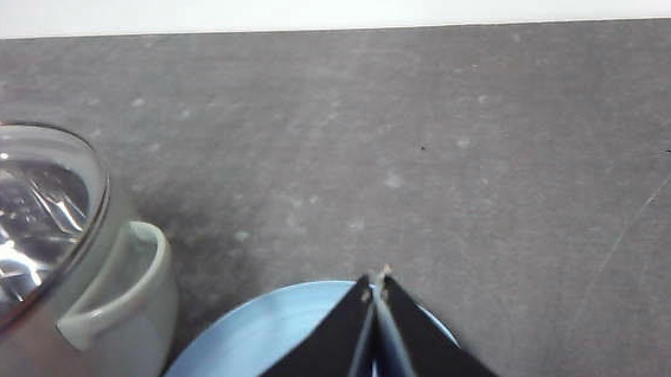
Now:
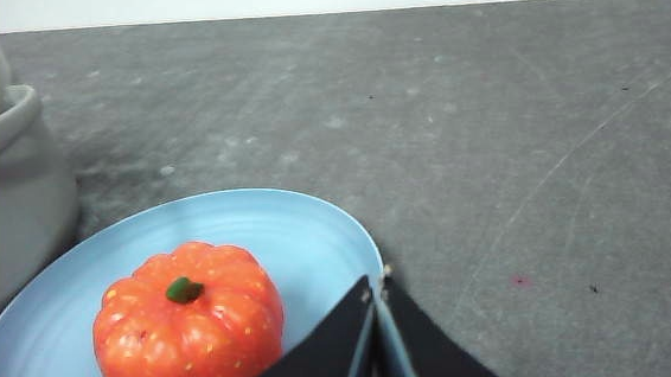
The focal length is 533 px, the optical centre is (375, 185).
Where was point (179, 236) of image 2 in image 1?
[274, 325]
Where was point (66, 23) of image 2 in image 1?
[93, 29]
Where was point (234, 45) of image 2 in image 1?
[273, 69]
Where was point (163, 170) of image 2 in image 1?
[236, 235]
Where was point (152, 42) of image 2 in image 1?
[188, 60]
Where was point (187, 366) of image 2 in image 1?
out of view
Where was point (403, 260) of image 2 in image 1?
[483, 356]
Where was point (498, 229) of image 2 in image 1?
[567, 323]
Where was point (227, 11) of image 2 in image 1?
[258, 22]
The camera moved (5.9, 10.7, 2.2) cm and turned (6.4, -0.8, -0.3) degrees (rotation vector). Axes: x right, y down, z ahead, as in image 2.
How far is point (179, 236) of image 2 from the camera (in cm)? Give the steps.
Same point in image 1: (274, 325)
Lens distortion: small
With the camera's turn undone = (274, 325) rotated by (-6.4, 0.8, 0.3) degrees = (277, 390)
Shift in y = 390 − 236 = 154 px
Pixels from centre = 390 − 185 = 205 px
Depth = (focal length × move down − pixels from centre × move ahead) / shift = (533 × 10.7 − 205 × 2.2) / 154 = (5703.1 − 451) / 154 = 5252.1 / 154 = 34.1 cm
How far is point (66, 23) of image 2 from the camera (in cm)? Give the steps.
Same point in image 1: (93, 29)
Lens distortion: small
With the camera's turn undone = (93, 29) rotated by (-6.4, 0.8, 0.3) degrees = (110, 91)
Shift in y = 91 − 23 = 68 px
Pixels from centre = 91 − 185 = -94 px
Depth = (focal length × move down − pixels from centre × move ahead) / shift = (533 × 10.7 − (-94) × 2.2) / 68 = (5703.1 − (-206.8)) / 68 = 5909.9 / 68 = 86.9 cm
